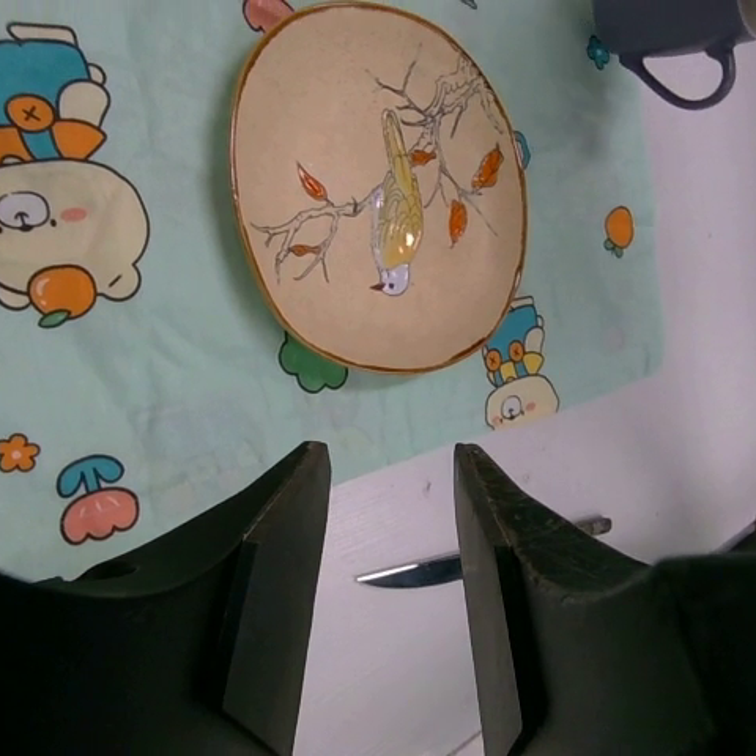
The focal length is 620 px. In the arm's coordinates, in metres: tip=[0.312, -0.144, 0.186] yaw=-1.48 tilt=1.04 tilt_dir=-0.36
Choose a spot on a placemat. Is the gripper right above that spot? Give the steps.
Placemat: pixel (104, 378)
Going straight down, the gripper lands at: (178, 421)
Error right in the image ~ -0.032 m
Error up in the image ~ 0.020 m
Image right, in the arm's axes = (cos(yaw), sin(yaw)) = (cos(-1.48), sin(-1.48)) = (0.091, -0.996)
Image up, in the arm's axes = (-sin(yaw), cos(yaw)) = (0.996, 0.091)
Move = error right * image right + error up * image up = -0.032 * (0.091, -0.996) + 0.020 * (0.996, 0.091) = (0.017, 0.034) m
Target = tip + move = (0.312, -0.144) + (0.017, 0.034) = (0.329, -0.110) m
Length of the move = sqrt(0.017**2 + 0.034**2) = 0.038 m
Lined up (within 0.02 m)? 0.038 >= 0.02, so no
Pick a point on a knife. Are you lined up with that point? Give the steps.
Knife: pixel (437, 570)
Going straight down, the gripper lands at: (178, 421)
Error right in the image ~ 0.161 m
Error up in the image ~ -0.102 m
Image right, in the arm's axes = (cos(yaw), sin(yaw)) = (cos(-1.48), sin(-1.48)) = (0.091, -0.996)
Image up, in the arm's axes = (-sin(yaw), cos(yaw)) = (0.996, 0.091)
Move = error right * image right + error up * image up = 0.161 * (0.091, -0.996) + (-0.102) * (0.996, 0.091) = (-0.087, -0.170) m
Target = tip + move = (0.312, -0.144) + (-0.087, -0.170) = (0.225, -0.314) m
Length of the move = sqrt((-0.087)**2 + (-0.170)**2) = 0.191 m
Lined up (within 0.02 m)? 0.191 >= 0.02, so no
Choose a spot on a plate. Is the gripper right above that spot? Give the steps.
Plate: pixel (381, 192)
Going straight down, the gripper lands at: (178, 421)
Error right in the image ~ 0.109 m
Error up in the image ~ 0.124 m
Image right, in the arm's axes = (cos(yaw), sin(yaw)) = (cos(-1.48), sin(-1.48)) = (0.091, -0.996)
Image up, in the arm's axes = (-sin(yaw), cos(yaw)) = (0.996, 0.091)
Move = error right * image right + error up * image up = 0.109 * (0.091, -0.996) + 0.124 * (0.996, 0.091) = (0.133, -0.097) m
Target = tip + move = (0.312, -0.144) + (0.133, -0.097) = (0.445, -0.241) m
Length of the move = sqrt(0.133**2 + (-0.097)**2) = 0.165 m
Lined up (within 0.02 m)? 0.165 >= 0.02, so no
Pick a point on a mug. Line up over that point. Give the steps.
Mug: pixel (640, 30)
Going straight down, the gripper lands at: (178, 421)
Error right in the image ~ 0.300 m
Error up in the image ~ 0.263 m
Image right, in the arm's axes = (cos(yaw), sin(yaw)) = (cos(-1.48), sin(-1.48)) = (0.091, -0.996)
Image up, in the arm's axes = (-sin(yaw), cos(yaw)) = (0.996, 0.091)
Move = error right * image right + error up * image up = 0.300 * (0.091, -0.996) + 0.263 * (0.996, 0.091) = (0.289, -0.275) m
Target = tip + move = (0.312, -0.144) + (0.289, -0.275) = (0.601, -0.419) m
Length of the move = sqrt(0.289**2 + (-0.275)**2) = 0.399 m
Lined up before moving (within 0.02 m)? 0.399 >= 0.02, so no
